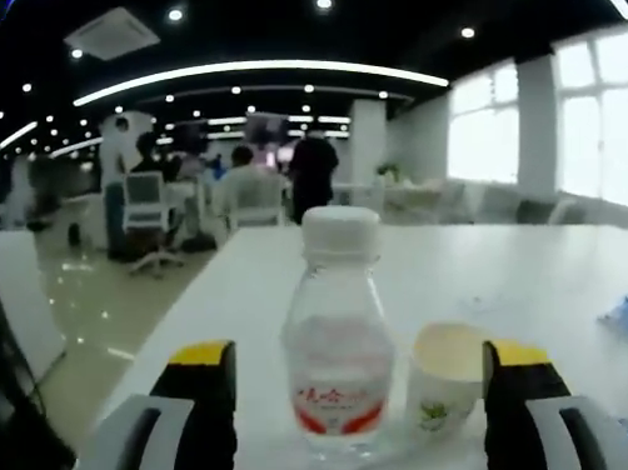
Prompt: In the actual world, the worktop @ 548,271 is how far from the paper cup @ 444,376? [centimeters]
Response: About 54.3 centimeters apart.

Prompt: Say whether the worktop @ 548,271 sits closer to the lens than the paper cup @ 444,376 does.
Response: Nope.

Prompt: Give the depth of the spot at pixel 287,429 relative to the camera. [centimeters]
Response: Somewhere near 17.0 centimeters.

